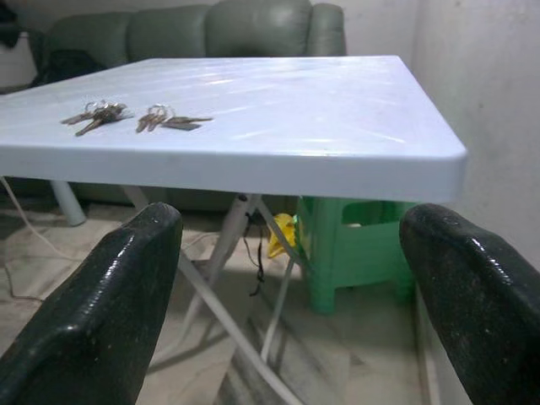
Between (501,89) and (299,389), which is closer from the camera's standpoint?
(501,89)

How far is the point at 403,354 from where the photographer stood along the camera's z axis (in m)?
0.90

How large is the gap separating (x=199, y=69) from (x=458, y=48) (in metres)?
0.64

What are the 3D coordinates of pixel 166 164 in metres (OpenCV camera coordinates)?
(-0.100, -0.034, 0.339)

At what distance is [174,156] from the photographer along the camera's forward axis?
33.3cm

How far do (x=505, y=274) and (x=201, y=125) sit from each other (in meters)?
0.36

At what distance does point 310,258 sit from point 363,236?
0.20m

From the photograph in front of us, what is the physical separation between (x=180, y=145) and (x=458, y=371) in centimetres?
30.1

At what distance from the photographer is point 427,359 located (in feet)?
2.60

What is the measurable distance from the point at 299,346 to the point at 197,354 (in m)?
0.29

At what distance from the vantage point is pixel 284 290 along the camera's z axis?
1.07m

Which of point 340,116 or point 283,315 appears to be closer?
point 340,116

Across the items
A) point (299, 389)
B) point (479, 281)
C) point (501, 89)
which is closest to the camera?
point (479, 281)

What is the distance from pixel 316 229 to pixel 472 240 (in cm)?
89.0

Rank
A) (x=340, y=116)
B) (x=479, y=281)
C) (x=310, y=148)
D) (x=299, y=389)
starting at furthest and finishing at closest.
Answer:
(x=299, y=389) > (x=340, y=116) > (x=310, y=148) > (x=479, y=281)

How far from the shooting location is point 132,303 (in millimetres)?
67

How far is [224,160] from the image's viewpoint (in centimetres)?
32.2

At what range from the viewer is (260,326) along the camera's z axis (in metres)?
1.03

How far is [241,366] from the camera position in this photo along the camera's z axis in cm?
91.1

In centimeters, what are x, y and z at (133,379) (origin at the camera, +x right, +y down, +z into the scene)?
(-2.7, 3.7, 7.0)

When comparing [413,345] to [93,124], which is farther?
[413,345]

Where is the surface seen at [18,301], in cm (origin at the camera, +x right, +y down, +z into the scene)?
(-88.1, 36.5, 120.9)

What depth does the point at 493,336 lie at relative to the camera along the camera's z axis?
6.4 centimetres
